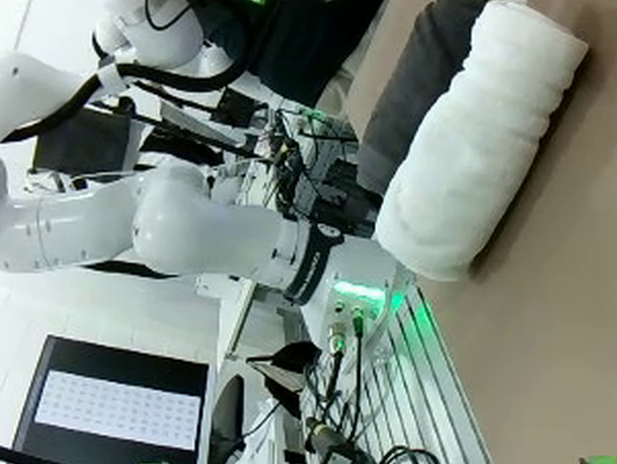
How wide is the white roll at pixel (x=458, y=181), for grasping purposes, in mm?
about 82 millimeters

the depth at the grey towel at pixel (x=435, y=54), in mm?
about 655 millimeters

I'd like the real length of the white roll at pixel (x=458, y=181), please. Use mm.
about 208 millimeters

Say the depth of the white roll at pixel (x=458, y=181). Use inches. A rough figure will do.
about 20 inches

